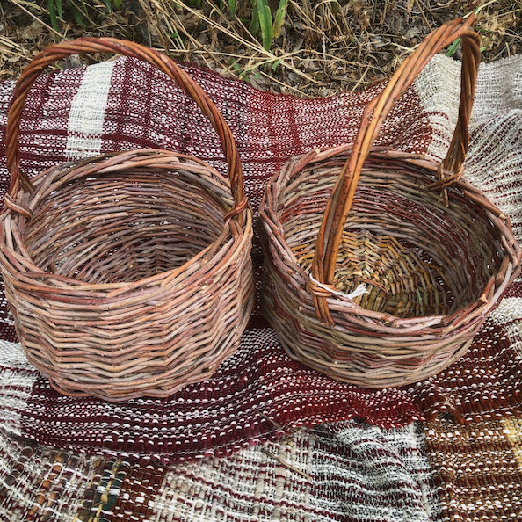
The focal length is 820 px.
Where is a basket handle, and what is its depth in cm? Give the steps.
Location: (370, 135)
Edge pixels: (309, 286), (473, 14)
Apparent span = √((473 - 309)² + (286 - 14)²) = 318 px
True span ≈ 29.1 cm
Distance from the camera = focal length · true span / apparent span = 820 · 29.1 / 318 = 75.0 cm
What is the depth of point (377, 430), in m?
0.849
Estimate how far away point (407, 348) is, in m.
0.814
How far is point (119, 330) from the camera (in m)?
0.773
